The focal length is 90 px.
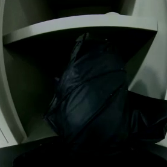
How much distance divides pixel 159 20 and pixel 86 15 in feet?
0.409

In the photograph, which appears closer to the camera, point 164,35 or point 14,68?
point 164,35

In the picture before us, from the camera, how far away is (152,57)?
0.485 ft

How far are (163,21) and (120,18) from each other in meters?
0.074

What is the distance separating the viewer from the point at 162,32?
11.1 cm

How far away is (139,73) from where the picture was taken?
20.5cm

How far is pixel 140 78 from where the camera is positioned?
202mm

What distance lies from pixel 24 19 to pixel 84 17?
0.159m

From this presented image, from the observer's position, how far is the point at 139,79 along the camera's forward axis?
20.5 centimetres

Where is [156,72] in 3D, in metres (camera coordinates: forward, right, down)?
(0.138, 0.133, -0.024)

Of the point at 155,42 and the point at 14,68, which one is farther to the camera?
the point at 14,68

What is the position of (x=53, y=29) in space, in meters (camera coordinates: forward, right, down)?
(0.136, -0.048, -0.087)

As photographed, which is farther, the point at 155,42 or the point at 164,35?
the point at 155,42

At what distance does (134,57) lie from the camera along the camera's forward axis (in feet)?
0.771

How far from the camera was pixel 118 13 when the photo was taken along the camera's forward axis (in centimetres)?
31.9

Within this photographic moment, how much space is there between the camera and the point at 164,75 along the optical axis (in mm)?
117

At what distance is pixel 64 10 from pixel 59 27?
423 mm
